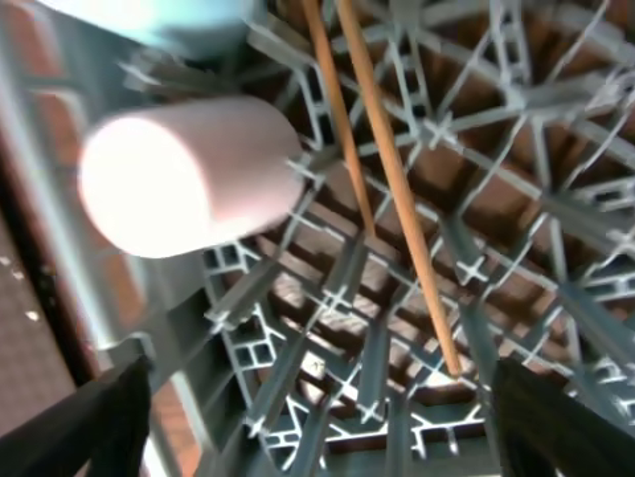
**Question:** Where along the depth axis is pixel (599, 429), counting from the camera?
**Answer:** 6cm

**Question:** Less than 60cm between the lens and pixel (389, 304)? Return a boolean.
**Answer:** true

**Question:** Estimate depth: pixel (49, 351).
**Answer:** 33cm

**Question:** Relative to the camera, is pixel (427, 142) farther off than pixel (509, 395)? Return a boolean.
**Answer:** true

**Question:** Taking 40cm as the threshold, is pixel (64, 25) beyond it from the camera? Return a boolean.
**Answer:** false

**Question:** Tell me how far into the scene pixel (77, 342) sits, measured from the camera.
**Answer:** 32cm

